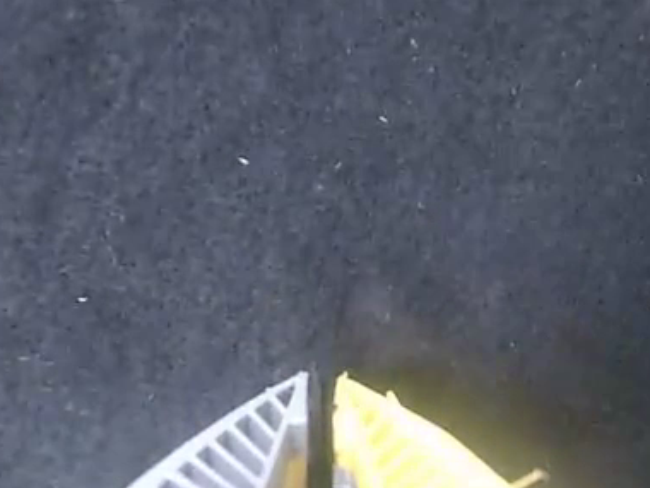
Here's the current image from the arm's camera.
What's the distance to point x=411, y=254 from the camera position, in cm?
About 13.5 cm.
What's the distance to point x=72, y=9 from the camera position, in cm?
About 14.3 cm.
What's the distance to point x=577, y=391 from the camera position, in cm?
About 13.1 cm.
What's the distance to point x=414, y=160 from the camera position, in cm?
About 13.7 cm.
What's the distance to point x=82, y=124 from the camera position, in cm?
About 14.0 cm.
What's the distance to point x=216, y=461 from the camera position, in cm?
About 10.4 cm.
